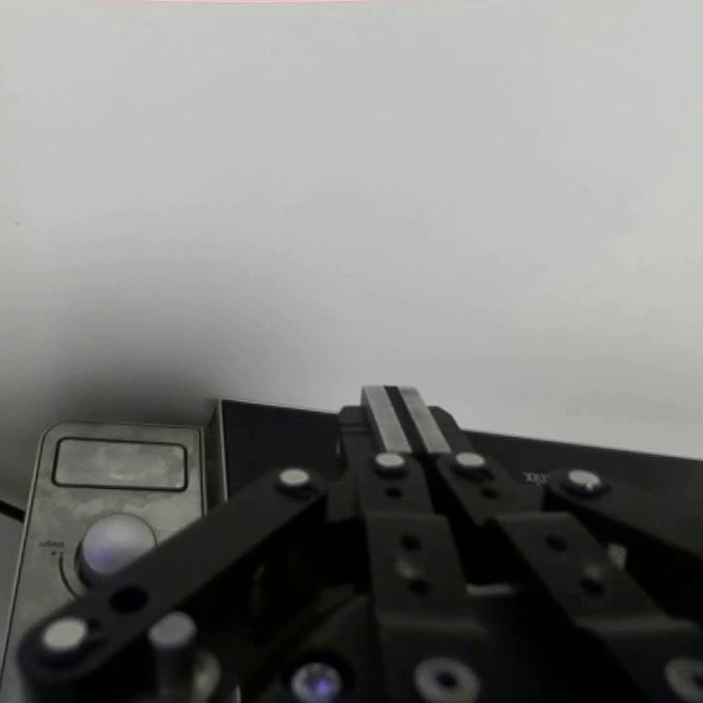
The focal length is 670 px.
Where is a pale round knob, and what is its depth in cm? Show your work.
Position in the image: (119, 538)
Endpoints: (78, 563), (144, 521)
Size in pixels = sqrt((144 - 78)^2 + (563 - 521)^2) = 78 px
Real size ≈ 3.0 cm
Distance from the camera = focal length * real size / size in pixels = 670 * 3.0 / 78 = 25.8 cm
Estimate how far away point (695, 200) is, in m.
0.288
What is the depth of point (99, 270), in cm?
28.2
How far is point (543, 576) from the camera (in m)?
0.090
